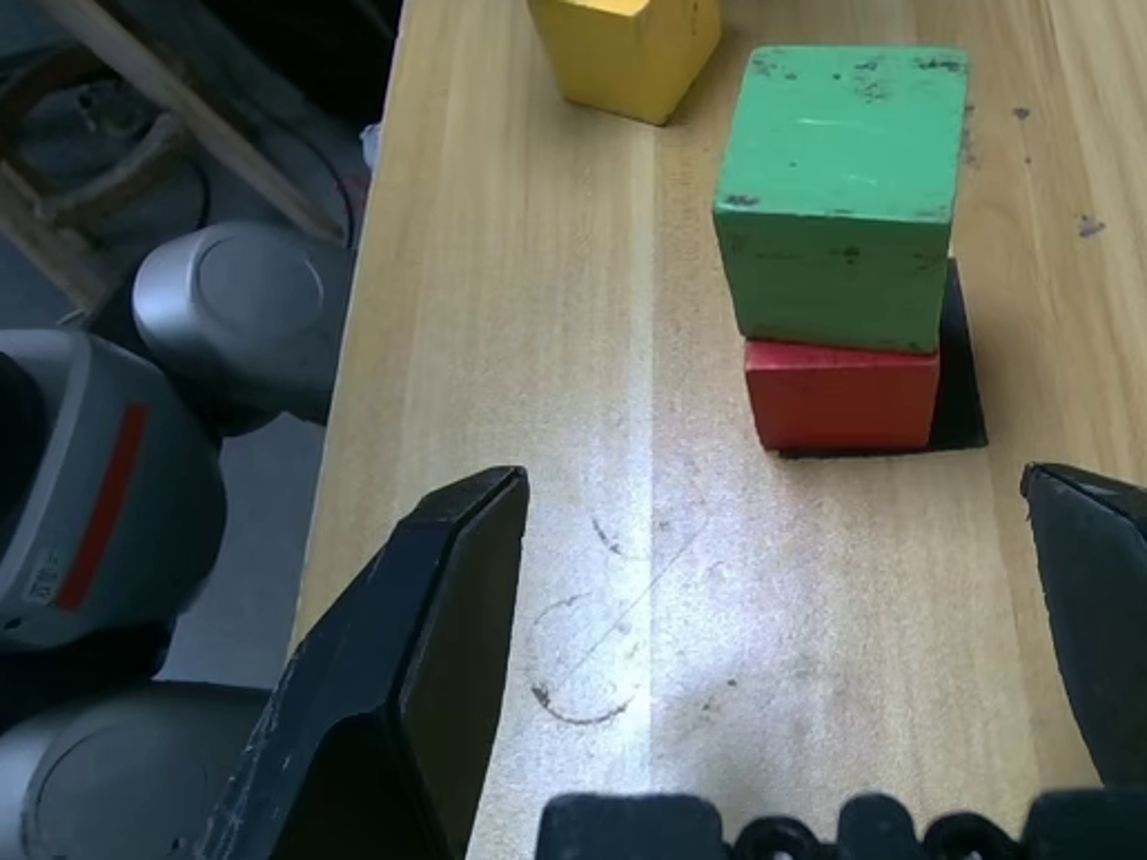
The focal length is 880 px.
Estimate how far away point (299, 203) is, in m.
1.36
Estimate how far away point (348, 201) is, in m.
1.40
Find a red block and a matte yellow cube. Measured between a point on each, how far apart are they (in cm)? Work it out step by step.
Red block: pixel (818, 397), depth ≈ 18.9 cm
Matte yellow cube: pixel (624, 7), depth ≈ 23.8 cm
Gap across the image ≈ 11.9 cm
Depth gap = 23.8 − 18.9 = 4.9 cm
Total distance = √(gap across the image² + depth gap²) = √(11.9² + 4.9²) = 12.9 cm
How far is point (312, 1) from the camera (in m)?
1.14
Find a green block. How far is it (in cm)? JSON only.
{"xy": [834, 212], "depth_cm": 14.3}
